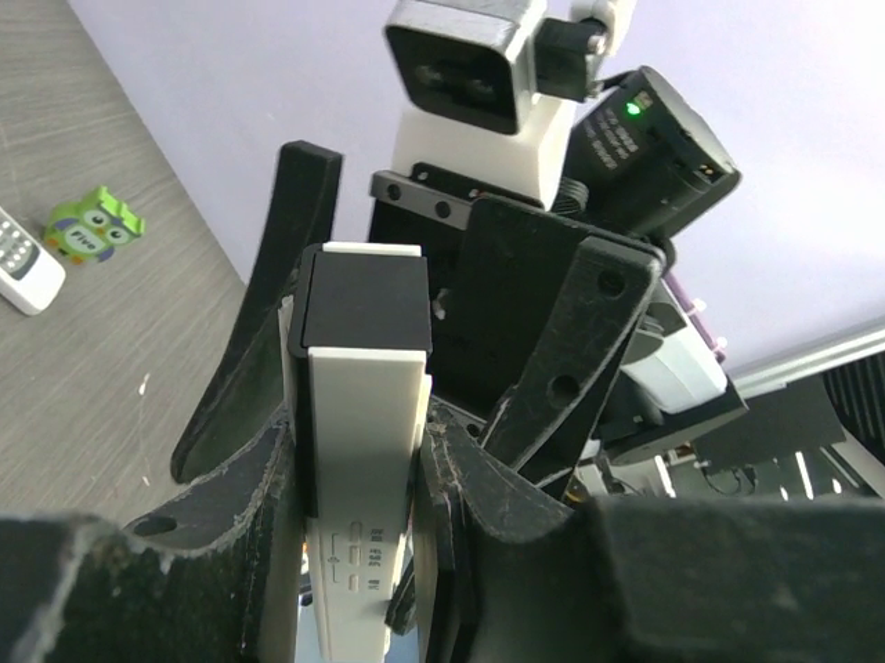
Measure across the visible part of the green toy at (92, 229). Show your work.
Physical size ≈ 5.3 cm
Opposite edges: (73, 201), (111, 256)
Size in pixels = √((111 - 73)² + (256 - 201)²) = 67 px
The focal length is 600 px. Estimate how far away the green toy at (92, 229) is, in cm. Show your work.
Depth = focal length × physical size / size in pixels = 600 × 5.3 / 67 = 47.5 cm
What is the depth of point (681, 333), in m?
0.374
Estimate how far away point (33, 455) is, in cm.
40.2
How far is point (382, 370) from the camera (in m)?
0.094
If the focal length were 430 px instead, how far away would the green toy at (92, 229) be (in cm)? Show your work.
Depth = focal length × physical size / size in pixels = 430 × 5.3 / 67 = 34.0 cm
